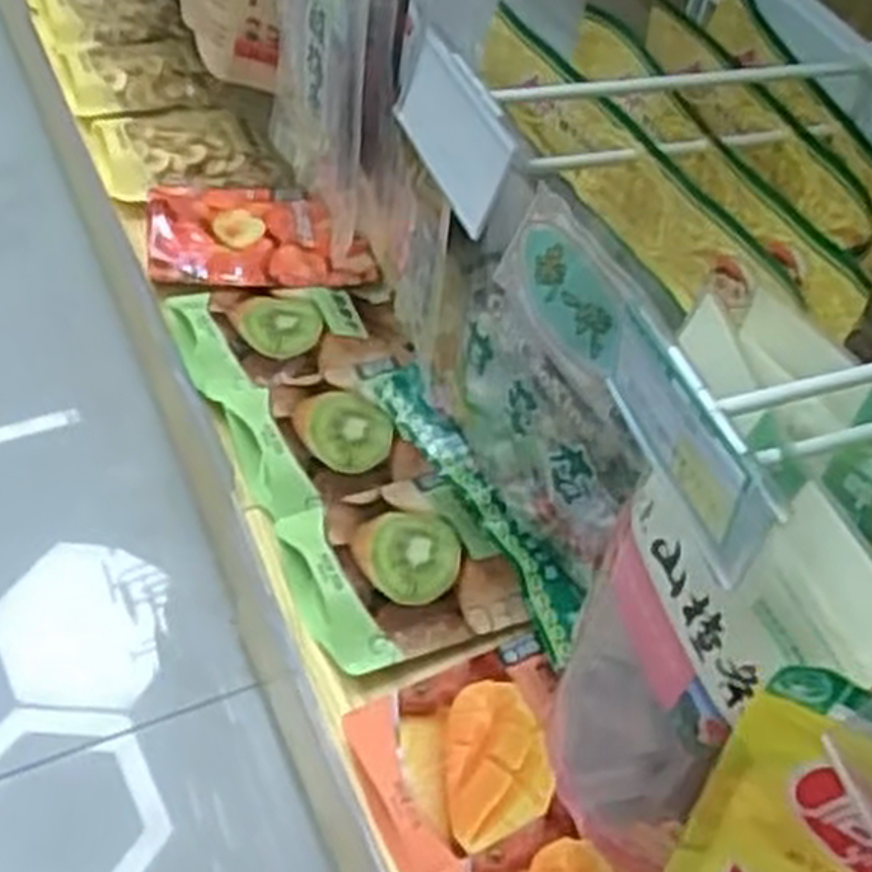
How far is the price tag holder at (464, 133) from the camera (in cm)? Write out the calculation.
Edge pixels: (423, 29), (478, 240)
Physical size ≈ 8.0 cm
Size in the image = √((478 − 423)² + (240 − 29)²) = 218 px
Focal length ≈ 1220 px
Depth = focal length × physical size ÷ size in the image = 1220 × 8.0 ÷ 218 = 44.8 cm
